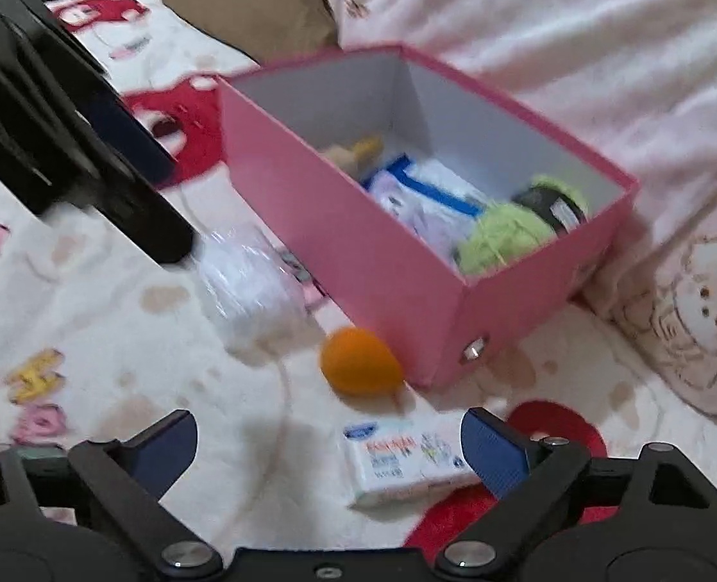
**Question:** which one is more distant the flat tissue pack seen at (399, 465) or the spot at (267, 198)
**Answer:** spot at (267, 198)

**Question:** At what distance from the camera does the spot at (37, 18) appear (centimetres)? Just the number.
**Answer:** 14.3

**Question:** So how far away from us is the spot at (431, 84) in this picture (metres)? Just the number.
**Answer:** 0.441

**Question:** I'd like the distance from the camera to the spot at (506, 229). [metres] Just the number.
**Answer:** 0.312

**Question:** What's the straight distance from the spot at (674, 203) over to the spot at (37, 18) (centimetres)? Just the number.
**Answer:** 41.1

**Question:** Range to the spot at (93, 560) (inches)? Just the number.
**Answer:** 1.9

